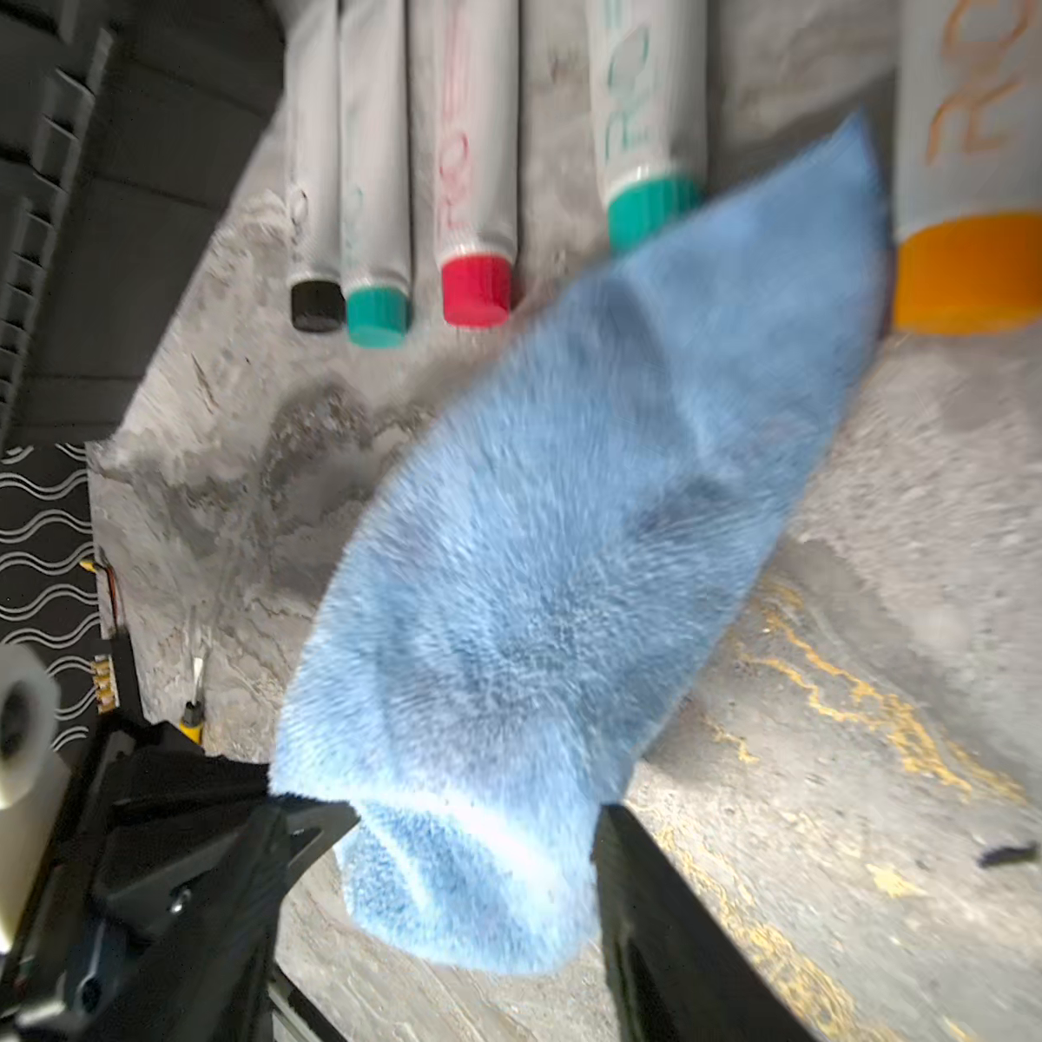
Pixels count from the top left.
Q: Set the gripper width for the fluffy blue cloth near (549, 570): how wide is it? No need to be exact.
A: My estimate is 11cm.
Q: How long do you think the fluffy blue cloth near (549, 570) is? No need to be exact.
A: close to 24cm
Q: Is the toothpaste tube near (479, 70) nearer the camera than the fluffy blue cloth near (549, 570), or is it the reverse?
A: the fluffy blue cloth
